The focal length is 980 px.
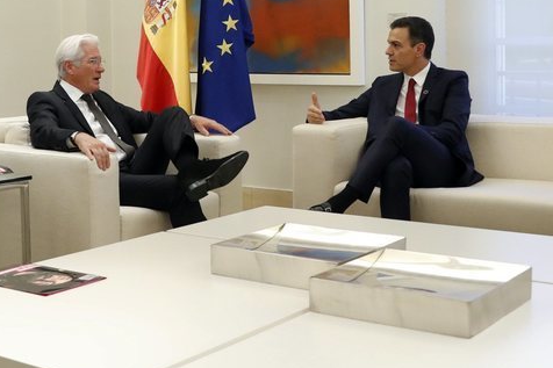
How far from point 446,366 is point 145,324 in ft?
2.11

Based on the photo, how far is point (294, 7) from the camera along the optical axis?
238 inches

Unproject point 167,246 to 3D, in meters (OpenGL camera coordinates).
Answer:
(-0.32, -0.19, -2.91)

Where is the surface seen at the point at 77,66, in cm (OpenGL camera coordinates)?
(-96, 56, -462)

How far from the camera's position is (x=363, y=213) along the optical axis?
4687 millimetres

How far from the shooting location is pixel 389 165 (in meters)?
4.49

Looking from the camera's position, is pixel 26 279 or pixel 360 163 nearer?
pixel 26 279

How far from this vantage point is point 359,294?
2140 millimetres

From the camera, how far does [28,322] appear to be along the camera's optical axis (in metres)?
2.10

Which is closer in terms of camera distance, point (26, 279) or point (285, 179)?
point (26, 279)

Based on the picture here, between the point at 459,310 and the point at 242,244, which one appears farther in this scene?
the point at 242,244

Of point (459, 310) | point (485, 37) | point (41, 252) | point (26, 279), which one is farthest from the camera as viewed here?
point (485, 37)

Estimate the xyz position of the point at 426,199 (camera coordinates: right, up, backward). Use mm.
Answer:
(686, -66, -4500)

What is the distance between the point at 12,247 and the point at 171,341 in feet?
8.07

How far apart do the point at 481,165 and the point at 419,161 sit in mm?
552

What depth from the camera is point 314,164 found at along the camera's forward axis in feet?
15.5

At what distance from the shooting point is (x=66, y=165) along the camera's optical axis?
4.03 metres

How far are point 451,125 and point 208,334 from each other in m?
2.97

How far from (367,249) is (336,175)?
7.09 ft

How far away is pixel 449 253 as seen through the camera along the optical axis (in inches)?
109

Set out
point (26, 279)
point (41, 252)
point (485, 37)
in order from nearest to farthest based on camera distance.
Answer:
point (26, 279) < point (41, 252) < point (485, 37)

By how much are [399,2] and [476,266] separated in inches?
141

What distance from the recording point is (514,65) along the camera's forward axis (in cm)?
538
